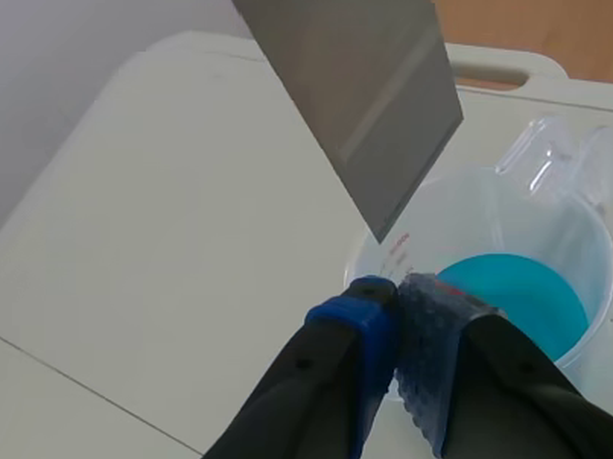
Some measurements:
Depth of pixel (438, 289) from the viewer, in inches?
5 inches

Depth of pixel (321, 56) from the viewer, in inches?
5 inches

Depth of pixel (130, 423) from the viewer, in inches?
13 inches

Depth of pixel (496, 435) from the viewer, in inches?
3 inches

